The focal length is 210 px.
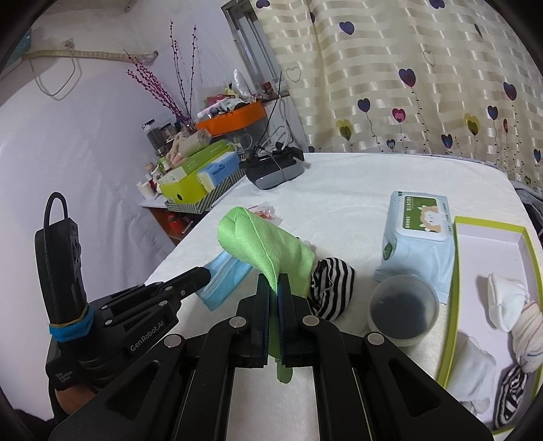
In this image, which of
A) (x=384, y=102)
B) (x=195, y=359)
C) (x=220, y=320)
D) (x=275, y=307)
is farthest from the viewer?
(x=384, y=102)

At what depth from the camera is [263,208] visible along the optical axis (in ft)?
1.351

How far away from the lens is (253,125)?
0.810 metres

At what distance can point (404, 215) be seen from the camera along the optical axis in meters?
0.213

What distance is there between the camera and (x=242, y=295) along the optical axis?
296mm

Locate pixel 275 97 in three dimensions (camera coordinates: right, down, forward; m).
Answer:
(0.024, -0.547, 0.759)

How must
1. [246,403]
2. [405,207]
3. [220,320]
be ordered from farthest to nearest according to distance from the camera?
[220,320] > [405,207] > [246,403]

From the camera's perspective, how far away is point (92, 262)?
81.5cm

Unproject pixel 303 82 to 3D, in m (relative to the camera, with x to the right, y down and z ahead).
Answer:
(0.102, -0.442, 0.522)

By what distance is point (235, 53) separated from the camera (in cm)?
66.2

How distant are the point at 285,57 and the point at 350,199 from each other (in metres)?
0.485

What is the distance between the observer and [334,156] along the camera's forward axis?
541mm

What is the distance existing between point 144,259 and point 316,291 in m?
1.169

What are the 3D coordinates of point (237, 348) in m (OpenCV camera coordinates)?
(-0.012, 0.045, 0.067)

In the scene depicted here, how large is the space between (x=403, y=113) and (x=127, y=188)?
1307 mm

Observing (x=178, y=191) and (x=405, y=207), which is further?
(x=178, y=191)

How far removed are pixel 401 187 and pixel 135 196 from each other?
120.7cm

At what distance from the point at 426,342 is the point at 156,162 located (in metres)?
1.286

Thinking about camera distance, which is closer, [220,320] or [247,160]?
[220,320]

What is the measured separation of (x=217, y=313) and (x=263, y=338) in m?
0.241

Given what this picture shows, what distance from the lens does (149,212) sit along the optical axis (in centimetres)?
107.6

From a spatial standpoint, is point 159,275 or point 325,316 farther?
point 159,275

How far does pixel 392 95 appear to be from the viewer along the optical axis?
477 millimetres
